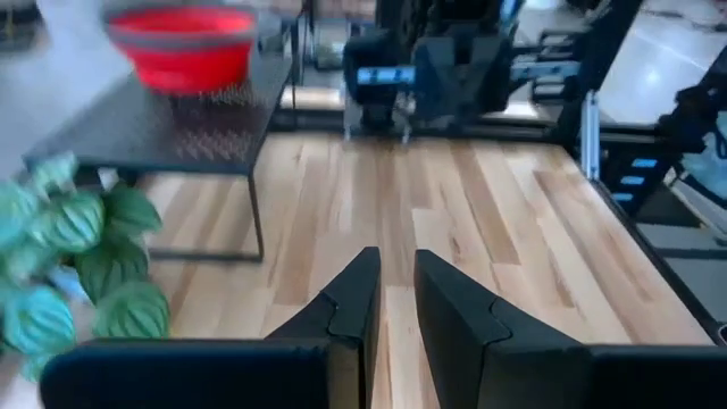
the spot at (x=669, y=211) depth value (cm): 209.4
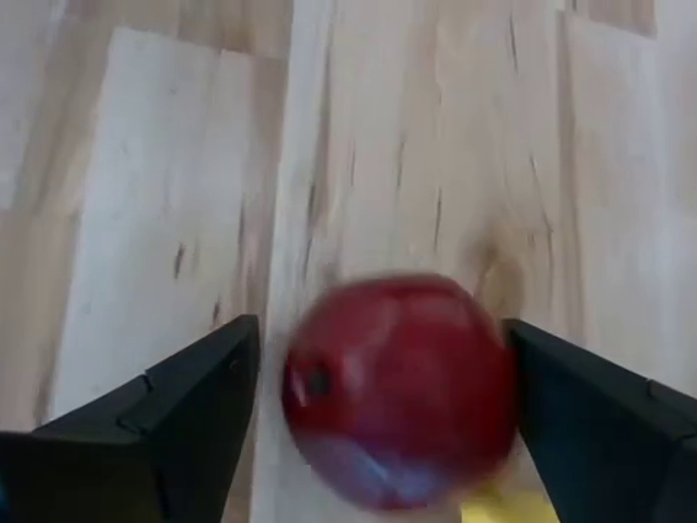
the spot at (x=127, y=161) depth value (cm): 11.1
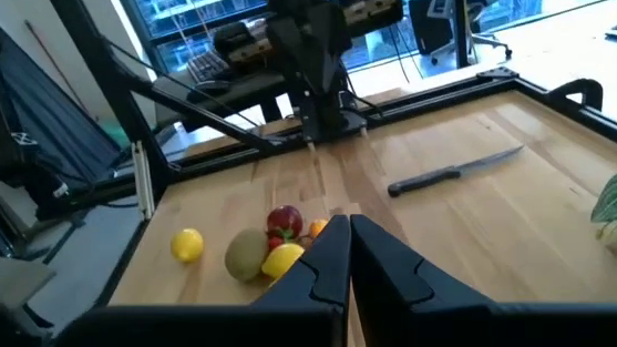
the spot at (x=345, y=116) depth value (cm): 71.4
